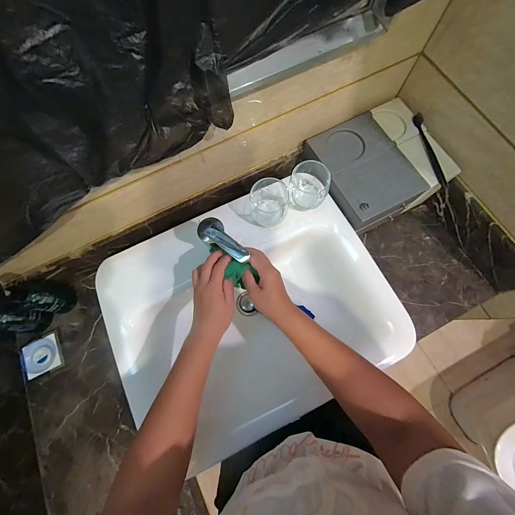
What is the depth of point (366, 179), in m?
0.512
